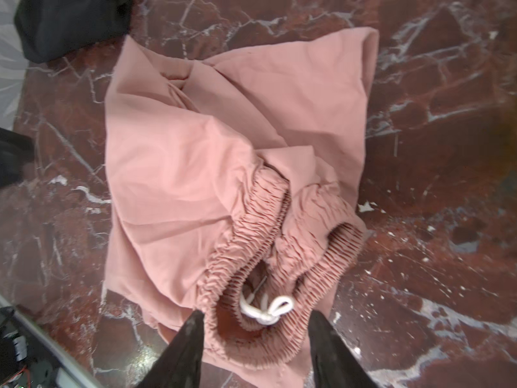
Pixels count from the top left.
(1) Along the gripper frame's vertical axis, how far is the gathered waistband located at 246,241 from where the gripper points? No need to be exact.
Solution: Down: 3 centimetres.
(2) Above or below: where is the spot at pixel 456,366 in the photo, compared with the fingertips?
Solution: Below.
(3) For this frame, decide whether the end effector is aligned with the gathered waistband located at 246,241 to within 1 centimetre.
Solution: Nope.
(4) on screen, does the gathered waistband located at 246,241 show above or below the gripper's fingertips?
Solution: Above.
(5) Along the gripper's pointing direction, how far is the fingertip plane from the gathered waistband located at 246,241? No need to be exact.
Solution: 9 centimetres.
